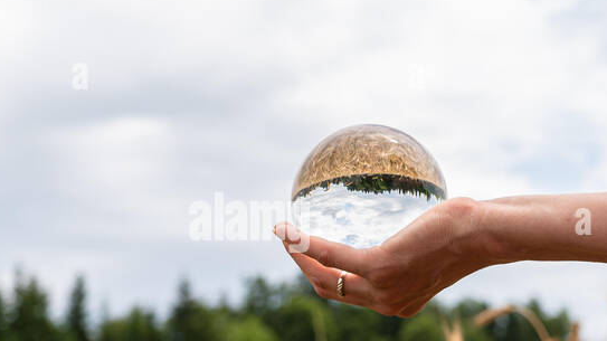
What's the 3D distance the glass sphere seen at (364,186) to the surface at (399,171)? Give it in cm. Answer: 2.4 cm.
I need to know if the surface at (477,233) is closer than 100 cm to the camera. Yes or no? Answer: Yes.
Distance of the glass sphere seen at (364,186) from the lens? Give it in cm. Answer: 66.5 cm.
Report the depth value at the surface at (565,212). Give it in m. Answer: 0.604 m.
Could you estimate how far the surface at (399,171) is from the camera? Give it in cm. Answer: 66.7 cm.
